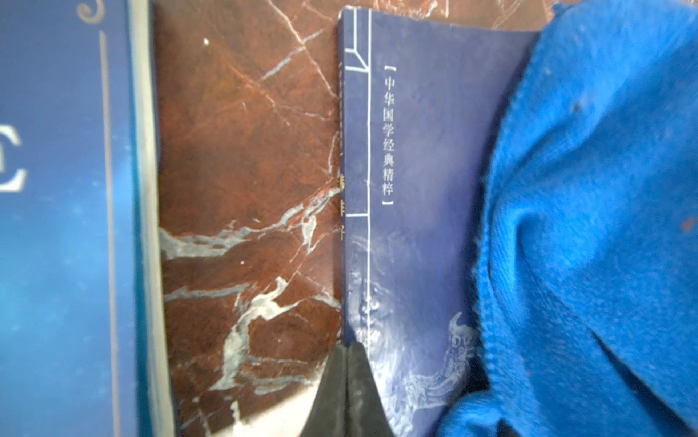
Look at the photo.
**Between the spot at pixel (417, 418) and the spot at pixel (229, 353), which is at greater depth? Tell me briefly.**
The spot at pixel (417, 418), I'd say.

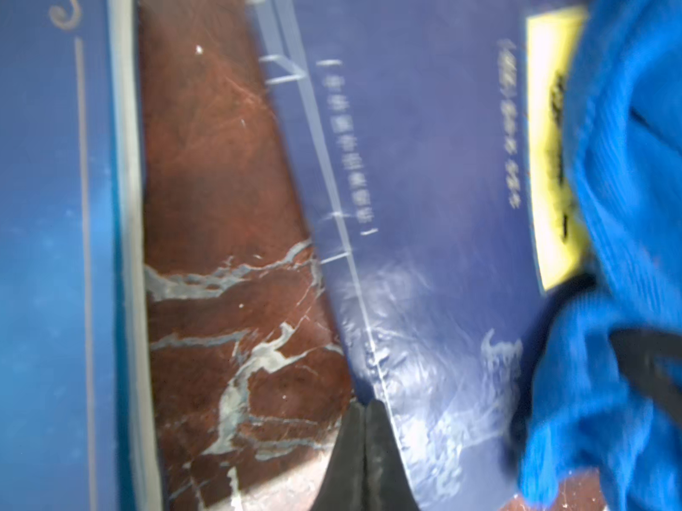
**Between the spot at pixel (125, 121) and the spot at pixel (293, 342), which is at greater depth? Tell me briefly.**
The spot at pixel (293, 342), I'd say.

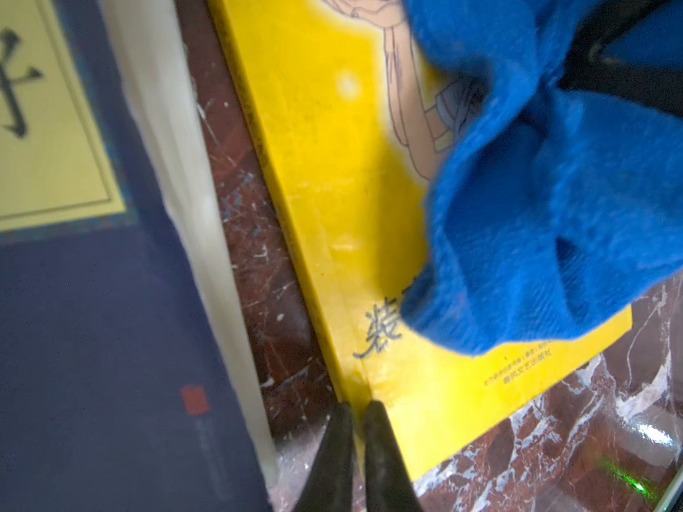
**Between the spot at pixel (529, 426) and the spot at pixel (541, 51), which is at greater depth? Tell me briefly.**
The spot at pixel (529, 426), I'd say.

